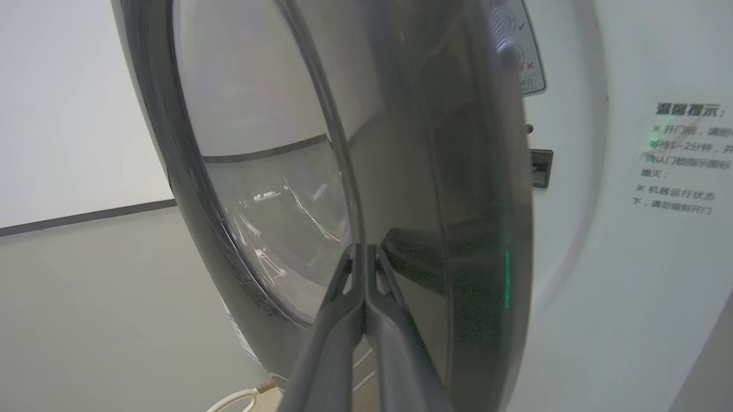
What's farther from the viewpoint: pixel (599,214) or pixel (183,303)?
Pixel (183,303).
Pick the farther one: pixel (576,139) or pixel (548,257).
Pixel (548,257).
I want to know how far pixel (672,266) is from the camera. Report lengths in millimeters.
137 mm.
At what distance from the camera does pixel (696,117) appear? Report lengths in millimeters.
114 mm.
